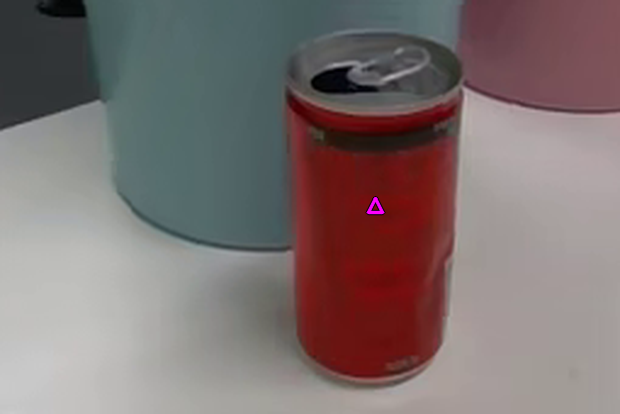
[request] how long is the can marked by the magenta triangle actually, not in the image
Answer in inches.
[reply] 4.4 in.
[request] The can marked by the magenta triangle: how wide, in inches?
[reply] 1.9 in.
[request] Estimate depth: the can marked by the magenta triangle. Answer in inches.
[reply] 10.8 in.
